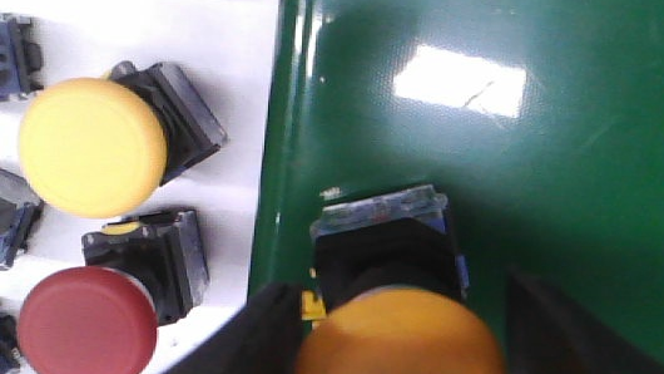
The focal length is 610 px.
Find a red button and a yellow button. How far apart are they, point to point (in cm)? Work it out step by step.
Red button: at (88, 319), depth ≈ 17.6 cm
Yellow button: at (93, 143), depth ≈ 16.6 cm
Gap across the image ≈ 5.0 cm
Depth gap = 17.6 - 16.6 = 1.0 cm
Straight-line distance = sqrt(gap across the image^2 + depth gap^2) = sqrt(5.0^2 + 1.0^2) = 5.1 cm
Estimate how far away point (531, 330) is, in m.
0.112
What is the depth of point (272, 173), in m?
0.179
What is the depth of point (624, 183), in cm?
18.3
